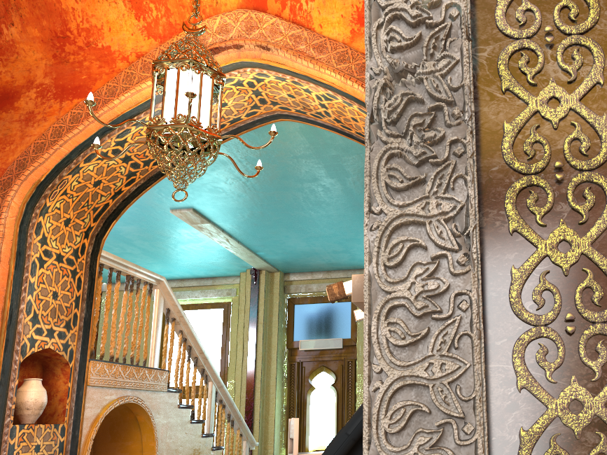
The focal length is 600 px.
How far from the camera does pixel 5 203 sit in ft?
18.5

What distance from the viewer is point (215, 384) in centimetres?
908

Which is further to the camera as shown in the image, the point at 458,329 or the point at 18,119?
the point at 18,119

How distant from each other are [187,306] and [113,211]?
742cm

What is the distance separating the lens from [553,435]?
1094 mm

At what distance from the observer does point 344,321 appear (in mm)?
12728

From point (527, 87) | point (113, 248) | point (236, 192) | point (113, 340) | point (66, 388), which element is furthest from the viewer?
point (113, 248)

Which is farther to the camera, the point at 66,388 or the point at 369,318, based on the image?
the point at 66,388

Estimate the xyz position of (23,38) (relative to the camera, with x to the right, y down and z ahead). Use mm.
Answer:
(-2370, -1600, 6054)

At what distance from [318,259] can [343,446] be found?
10.4m

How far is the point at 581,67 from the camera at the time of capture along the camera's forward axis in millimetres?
1328

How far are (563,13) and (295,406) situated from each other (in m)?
11.8

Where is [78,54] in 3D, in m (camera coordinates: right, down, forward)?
(-1.91, -1.48, 5.96)

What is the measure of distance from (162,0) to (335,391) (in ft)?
28.8

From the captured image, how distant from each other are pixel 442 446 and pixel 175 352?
13015 millimetres

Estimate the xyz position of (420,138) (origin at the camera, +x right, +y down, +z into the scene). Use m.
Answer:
(0.25, -0.19, 1.29)

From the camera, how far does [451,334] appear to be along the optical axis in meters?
1.12

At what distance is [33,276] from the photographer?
581cm

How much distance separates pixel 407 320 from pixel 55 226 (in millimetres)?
5488

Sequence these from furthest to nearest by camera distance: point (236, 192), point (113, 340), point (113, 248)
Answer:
point (113, 248), point (236, 192), point (113, 340)

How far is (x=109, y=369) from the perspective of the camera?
21.8 ft

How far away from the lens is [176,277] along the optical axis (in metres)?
13.7

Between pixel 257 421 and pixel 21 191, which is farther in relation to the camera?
pixel 257 421
